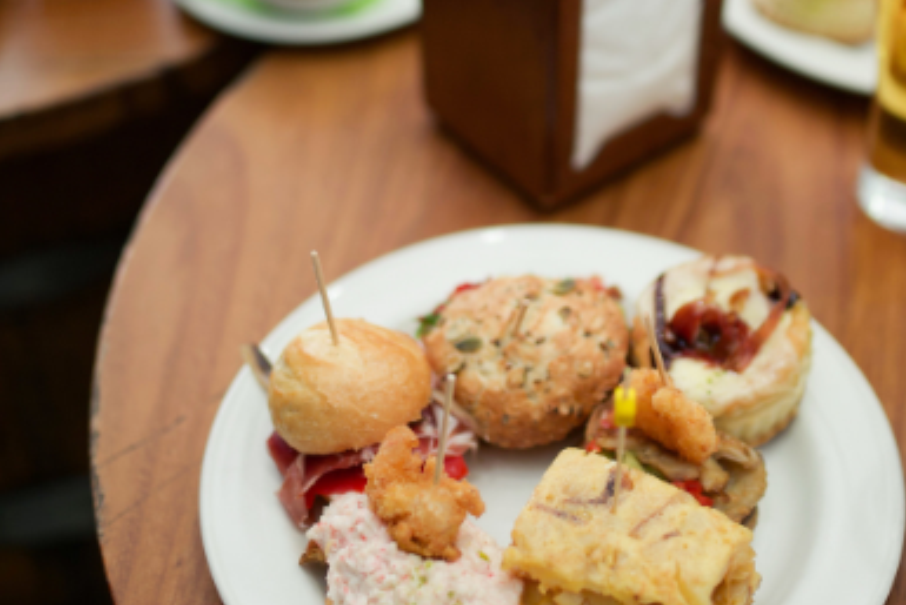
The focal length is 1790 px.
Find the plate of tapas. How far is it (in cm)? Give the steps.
Position in the image: (554, 500)
Edges: (201, 493), (900, 507)
Size in the image = sqrt((900 - 201)^2 + (507 - 493)^2) = 699 px
Physical size ≈ 23.7 cm
Depth = focal length * physical size / size in the image = 1790 * 23.7 / 699 = 60.7 cm
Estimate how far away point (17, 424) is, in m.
0.92
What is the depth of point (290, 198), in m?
0.77
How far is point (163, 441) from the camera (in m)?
0.66
